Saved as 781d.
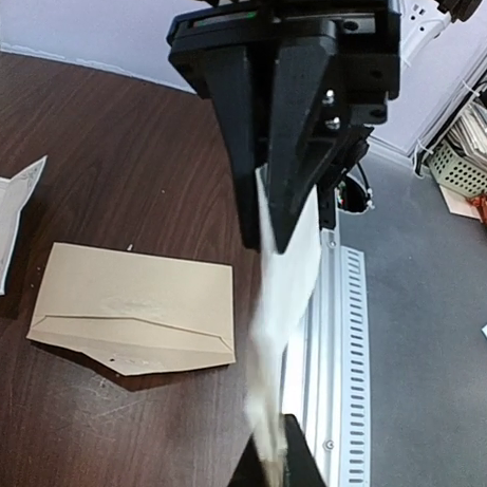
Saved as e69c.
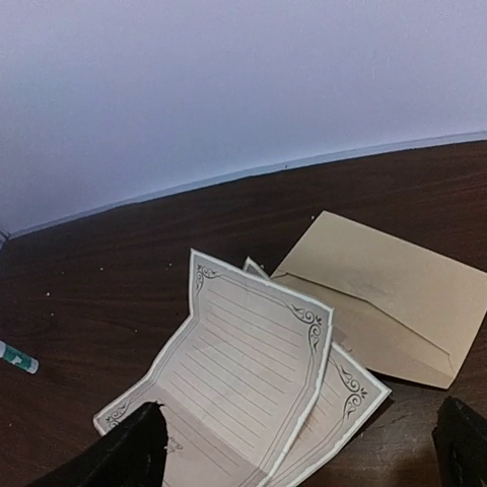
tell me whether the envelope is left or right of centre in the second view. right
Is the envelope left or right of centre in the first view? left
